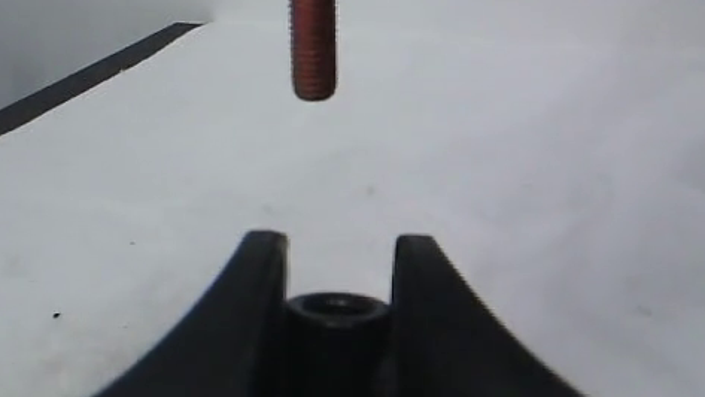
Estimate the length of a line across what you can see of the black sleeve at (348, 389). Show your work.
Actual size ≈ 1.6 cm
Edge pixels: (284, 386), (390, 391)
Apparent size = √((390 - 284)² + (391 - 386)²) = 106 px
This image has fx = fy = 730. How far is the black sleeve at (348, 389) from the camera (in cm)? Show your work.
Distance = focal length × actual size / apparent size = 730 × 1.6 / 106 = 11.0 cm
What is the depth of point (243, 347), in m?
0.083
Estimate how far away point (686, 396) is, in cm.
31.7
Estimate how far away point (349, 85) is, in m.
0.670
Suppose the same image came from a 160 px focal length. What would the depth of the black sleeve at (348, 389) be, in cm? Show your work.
Distance = focal length × actual size / apparent size = 160 × 1.6 / 106 = 2.4 cm
